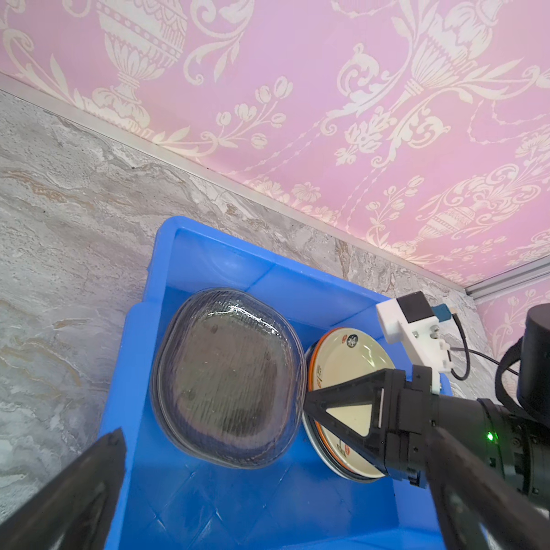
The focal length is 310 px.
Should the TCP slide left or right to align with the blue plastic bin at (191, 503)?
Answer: left
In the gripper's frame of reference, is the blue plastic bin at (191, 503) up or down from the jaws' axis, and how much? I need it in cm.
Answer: down by 18.9
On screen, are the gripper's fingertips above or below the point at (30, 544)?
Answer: above
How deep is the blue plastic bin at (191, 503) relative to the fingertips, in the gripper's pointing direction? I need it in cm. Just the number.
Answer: 8.5
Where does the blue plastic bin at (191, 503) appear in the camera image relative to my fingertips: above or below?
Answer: below
